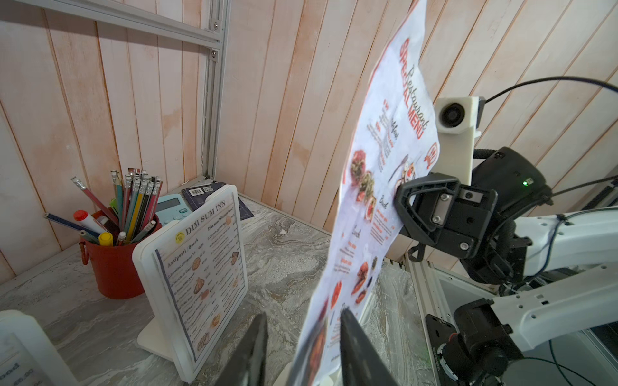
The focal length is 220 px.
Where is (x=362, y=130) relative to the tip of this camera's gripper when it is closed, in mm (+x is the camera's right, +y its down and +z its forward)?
(27, -80, 6)

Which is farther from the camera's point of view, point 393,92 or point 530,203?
point 530,203

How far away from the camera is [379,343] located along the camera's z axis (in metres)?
0.430

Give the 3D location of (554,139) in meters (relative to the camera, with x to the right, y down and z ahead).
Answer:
(0.579, -0.127, 0.497)

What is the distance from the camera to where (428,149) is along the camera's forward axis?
0.188 m

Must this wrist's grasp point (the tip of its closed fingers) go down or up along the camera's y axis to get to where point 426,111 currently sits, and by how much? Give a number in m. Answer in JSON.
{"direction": "up", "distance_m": 0.111}

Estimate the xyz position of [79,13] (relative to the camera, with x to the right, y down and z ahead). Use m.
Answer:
(-0.313, -0.242, 0.302)

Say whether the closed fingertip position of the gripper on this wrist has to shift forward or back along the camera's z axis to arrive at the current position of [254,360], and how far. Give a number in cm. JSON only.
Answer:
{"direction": "back", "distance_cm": 2.6}

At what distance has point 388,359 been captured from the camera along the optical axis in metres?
0.408

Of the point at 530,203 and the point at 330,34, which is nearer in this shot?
the point at 530,203

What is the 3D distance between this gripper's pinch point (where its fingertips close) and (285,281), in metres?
0.408

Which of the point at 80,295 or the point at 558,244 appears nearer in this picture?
the point at 558,244

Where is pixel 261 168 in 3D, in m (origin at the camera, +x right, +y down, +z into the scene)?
(-0.142, -0.090, 0.722)

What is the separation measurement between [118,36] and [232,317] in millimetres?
520

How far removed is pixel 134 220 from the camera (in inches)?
13.18

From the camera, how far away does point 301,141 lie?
657 mm

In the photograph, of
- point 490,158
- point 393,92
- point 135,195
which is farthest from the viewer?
point 135,195

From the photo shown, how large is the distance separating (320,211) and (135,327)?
0.529 m

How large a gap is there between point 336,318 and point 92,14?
0.492 metres

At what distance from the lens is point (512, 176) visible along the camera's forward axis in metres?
0.244

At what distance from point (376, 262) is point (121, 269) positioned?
0.369 meters

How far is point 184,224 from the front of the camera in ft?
0.812

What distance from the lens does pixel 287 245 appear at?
0.573 meters

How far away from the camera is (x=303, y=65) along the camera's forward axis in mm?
574

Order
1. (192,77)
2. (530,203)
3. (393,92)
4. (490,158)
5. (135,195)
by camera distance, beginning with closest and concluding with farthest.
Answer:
(393,92) → (530,203) → (490,158) → (135,195) → (192,77)

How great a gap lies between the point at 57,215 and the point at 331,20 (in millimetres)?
677

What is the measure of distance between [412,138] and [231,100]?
62.2 centimetres
